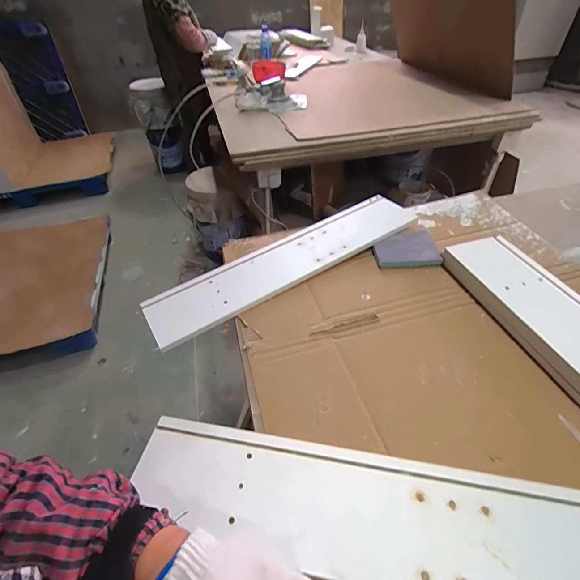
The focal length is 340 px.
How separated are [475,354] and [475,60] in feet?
6.272

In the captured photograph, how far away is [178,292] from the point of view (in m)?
0.612

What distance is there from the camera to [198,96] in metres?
1.949

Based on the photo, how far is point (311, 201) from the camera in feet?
5.917

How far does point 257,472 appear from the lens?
37.9cm

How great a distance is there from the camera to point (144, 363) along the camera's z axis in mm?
1514

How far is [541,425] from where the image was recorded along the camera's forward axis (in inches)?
16.54

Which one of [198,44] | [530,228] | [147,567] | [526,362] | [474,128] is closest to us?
[147,567]

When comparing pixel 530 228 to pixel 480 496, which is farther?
pixel 530 228

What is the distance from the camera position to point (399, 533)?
13.09 inches

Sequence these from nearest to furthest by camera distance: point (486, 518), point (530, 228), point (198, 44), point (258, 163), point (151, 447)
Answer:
point (486, 518), point (151, 447), point (530, 228), point (258, 163), point (198, 44)

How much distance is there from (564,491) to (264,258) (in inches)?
21.11

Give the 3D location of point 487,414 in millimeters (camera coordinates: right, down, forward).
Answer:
(251, 158, 429)

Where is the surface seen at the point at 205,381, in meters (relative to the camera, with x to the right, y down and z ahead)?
(-0.365, 0.396, 1.458)

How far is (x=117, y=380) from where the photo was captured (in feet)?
4.785

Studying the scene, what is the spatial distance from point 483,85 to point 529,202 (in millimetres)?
1295

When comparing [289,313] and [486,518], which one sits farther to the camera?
[289,313]

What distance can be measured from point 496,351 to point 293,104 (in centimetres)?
145.8

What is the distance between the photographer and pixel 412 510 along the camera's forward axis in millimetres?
346

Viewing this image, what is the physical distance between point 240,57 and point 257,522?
2696mm

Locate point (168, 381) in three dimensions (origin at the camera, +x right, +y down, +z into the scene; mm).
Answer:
(-542, 410, 1518)

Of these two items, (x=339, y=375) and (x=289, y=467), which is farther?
(x=339, y=375)

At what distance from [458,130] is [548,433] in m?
1.265
